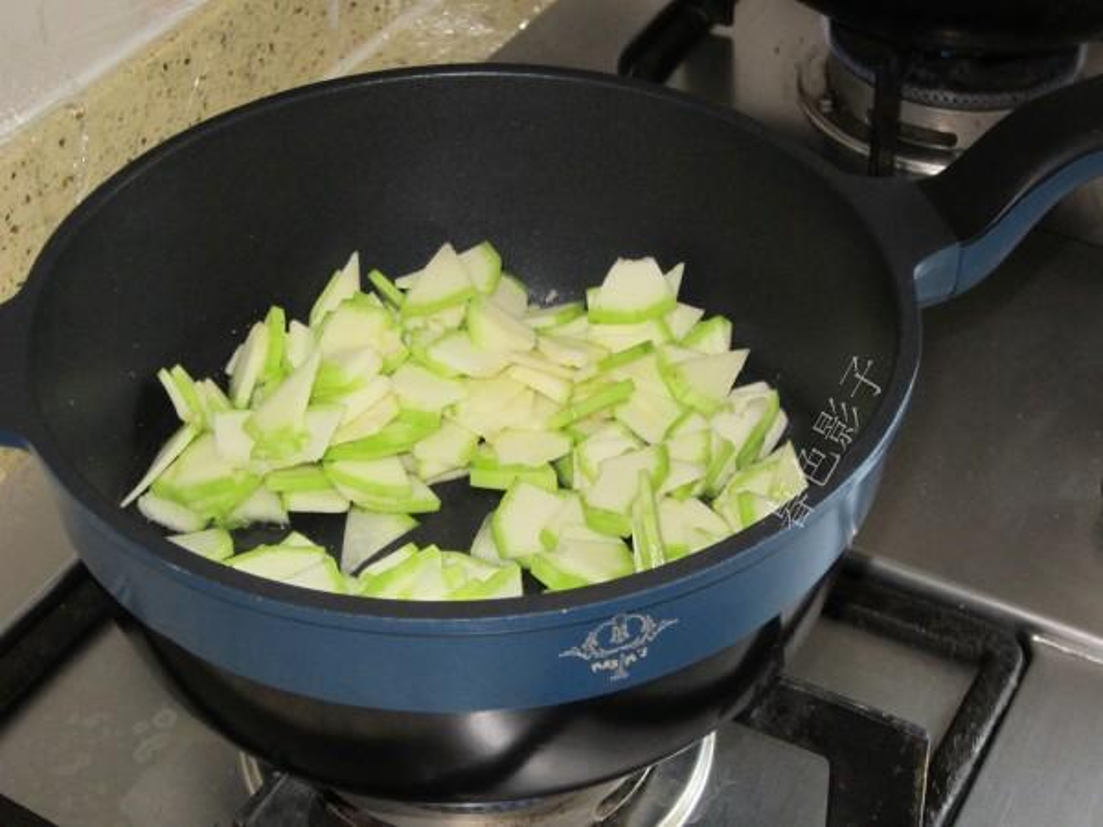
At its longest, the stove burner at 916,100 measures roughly 12 centimeters.
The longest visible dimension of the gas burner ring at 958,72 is 11 centimeters.
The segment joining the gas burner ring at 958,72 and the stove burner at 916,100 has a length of 2 centimeters.
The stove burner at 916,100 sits 108 centimeters from the camera.
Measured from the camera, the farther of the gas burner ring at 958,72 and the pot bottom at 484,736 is the gas burner ring.
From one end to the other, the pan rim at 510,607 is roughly 27 centimeters.
